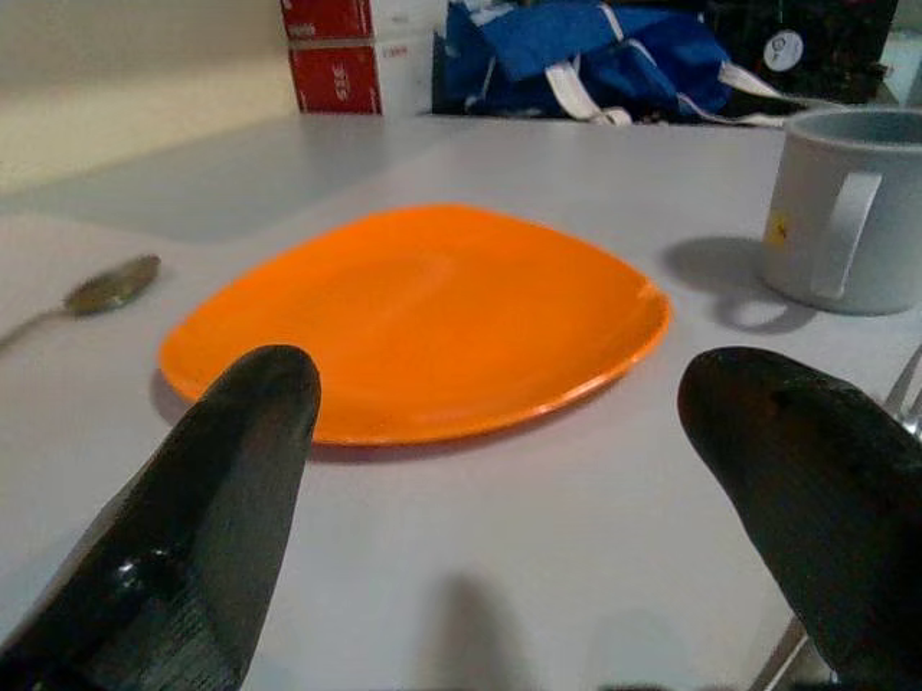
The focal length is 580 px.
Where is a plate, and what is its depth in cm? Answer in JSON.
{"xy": [419, 317], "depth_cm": 28.6}
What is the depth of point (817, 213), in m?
0.25
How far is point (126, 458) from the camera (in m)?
0.21
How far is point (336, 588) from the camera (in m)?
0.16
